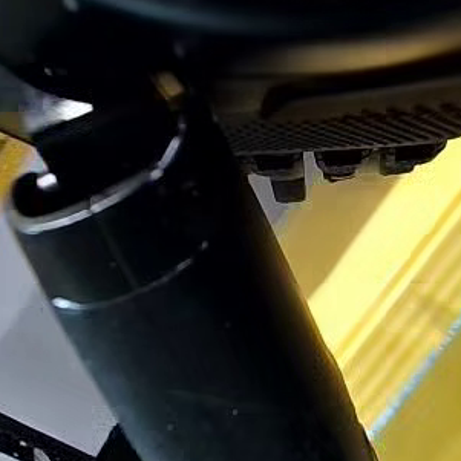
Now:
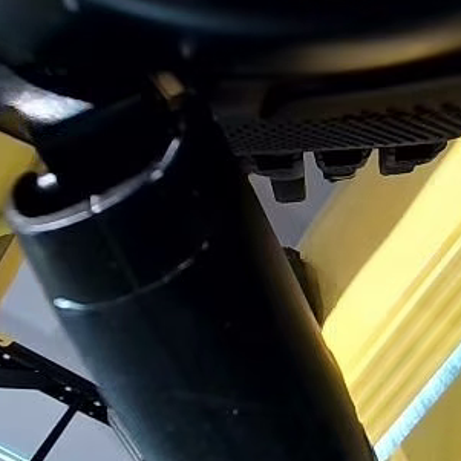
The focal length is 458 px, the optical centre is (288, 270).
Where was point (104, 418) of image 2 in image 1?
[31, 459]
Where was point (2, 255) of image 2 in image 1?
out of view
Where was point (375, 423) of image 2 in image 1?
out of view
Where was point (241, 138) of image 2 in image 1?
on the gripper
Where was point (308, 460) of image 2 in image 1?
on the gripper
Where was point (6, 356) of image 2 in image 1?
out of view
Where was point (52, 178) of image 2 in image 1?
on the gripper
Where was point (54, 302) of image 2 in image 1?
on the gripper
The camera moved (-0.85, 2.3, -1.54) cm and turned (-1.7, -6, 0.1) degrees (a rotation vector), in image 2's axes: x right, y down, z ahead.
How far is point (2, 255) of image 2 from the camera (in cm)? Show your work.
Same point in image 1: out of view, so can't triangulate
Estimated depth: about 69.1 cm
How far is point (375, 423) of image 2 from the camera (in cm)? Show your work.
Same point in image 1: out of view, so can't triangulate
Estimated depth: about 30.8 cm
